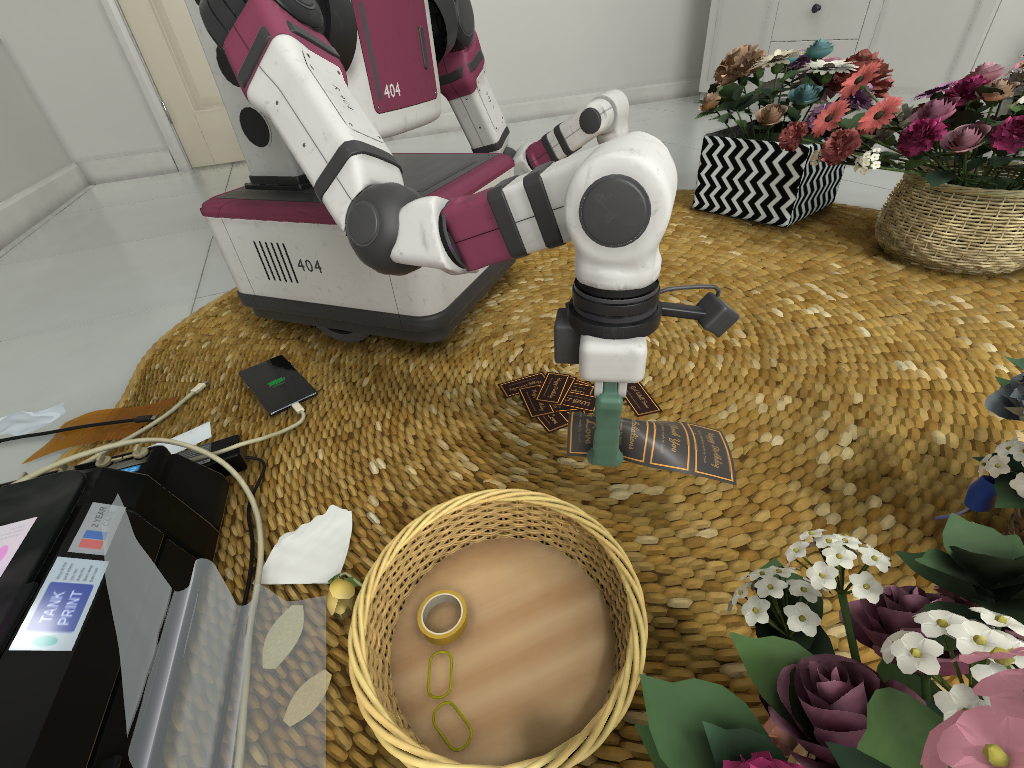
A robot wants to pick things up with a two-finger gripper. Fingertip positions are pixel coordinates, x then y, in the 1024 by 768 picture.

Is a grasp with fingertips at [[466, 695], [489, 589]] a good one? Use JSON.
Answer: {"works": false, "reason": "misses"}

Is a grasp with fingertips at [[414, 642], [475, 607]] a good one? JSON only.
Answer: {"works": true}

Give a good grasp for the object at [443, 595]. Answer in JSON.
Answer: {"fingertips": [[427, 672], [457, 574]]}

